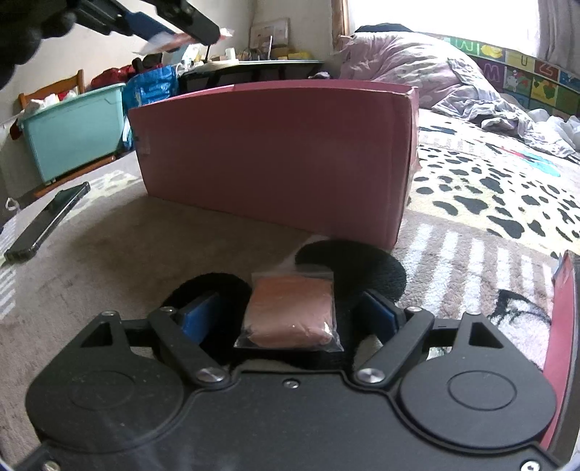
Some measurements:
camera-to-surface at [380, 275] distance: 163 mm
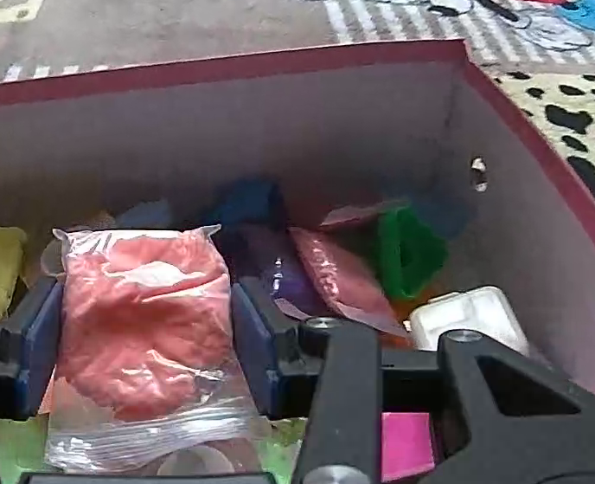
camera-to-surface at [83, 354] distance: 138 mm
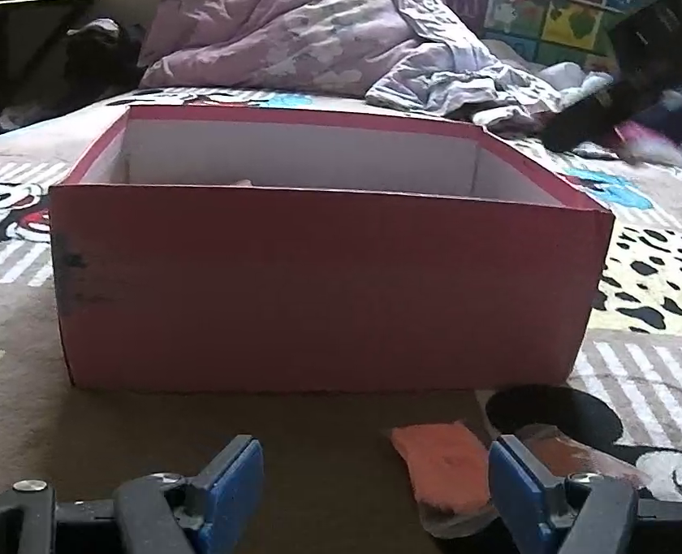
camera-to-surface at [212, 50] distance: 1181 mm
